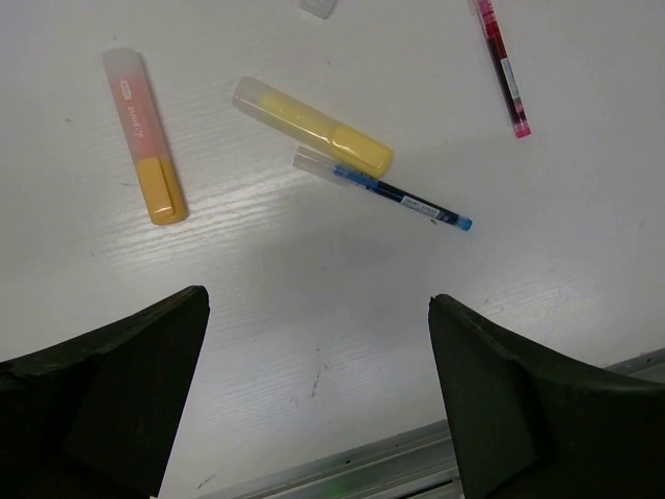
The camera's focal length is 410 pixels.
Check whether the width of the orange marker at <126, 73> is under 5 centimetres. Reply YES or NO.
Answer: YES
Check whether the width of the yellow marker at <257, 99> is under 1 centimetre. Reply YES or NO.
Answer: NO
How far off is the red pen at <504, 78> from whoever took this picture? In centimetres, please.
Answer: 30
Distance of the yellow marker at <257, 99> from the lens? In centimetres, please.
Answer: 28
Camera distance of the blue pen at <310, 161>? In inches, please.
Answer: 12
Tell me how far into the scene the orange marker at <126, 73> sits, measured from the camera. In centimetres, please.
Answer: 27
